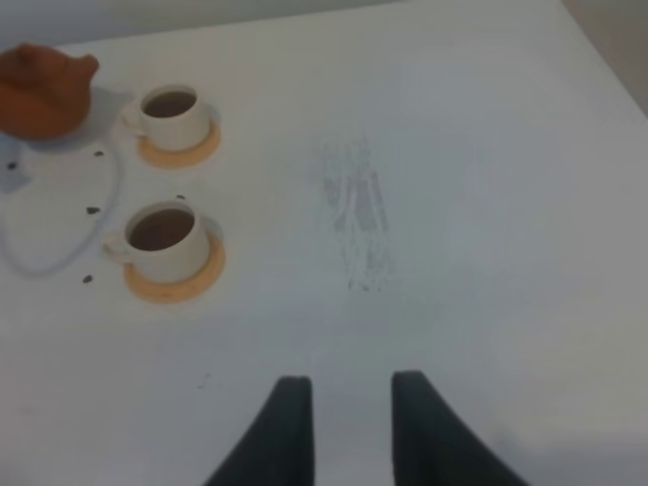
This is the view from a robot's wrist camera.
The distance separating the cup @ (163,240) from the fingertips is 32.6 centimeters.
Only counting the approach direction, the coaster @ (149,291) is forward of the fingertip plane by 28.2 centimeters.
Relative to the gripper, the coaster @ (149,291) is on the left.
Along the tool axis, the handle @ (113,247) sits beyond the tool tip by 29.4 centimeters.
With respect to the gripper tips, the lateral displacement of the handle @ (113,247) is 14.8 centimeters left.
